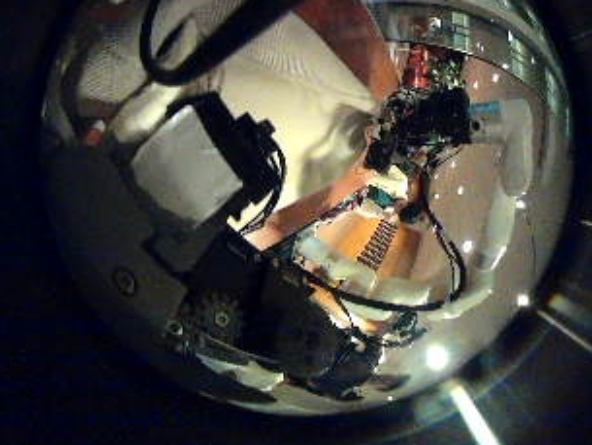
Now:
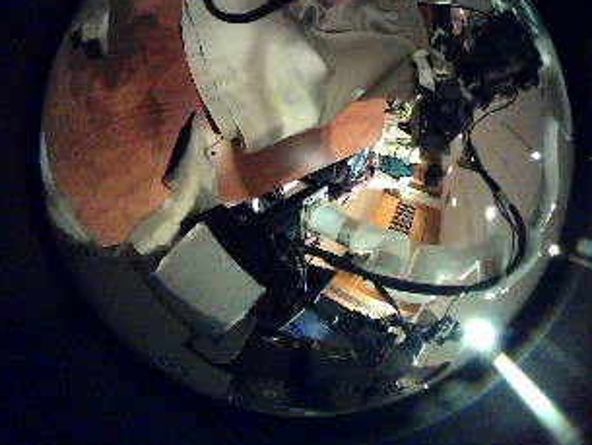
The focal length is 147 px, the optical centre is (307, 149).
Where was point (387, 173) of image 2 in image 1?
[373, 202]
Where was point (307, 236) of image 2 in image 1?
[295, 258]
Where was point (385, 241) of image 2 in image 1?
[357, 272]
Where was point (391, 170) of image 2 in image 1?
[377, 199]
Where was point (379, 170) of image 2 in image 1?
[367, 198]
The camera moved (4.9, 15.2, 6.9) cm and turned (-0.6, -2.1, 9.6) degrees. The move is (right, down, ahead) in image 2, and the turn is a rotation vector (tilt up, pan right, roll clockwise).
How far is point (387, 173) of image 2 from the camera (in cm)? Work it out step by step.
In image 1: (373, 202)
Lens distortion: too large to triangulate
Estimated depth: about 113.7 cm
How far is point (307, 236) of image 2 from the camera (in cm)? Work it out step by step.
In image 1: (295, 258)
Lens distortion: too large to triangulate
Estimated depth: about 46.9 cm
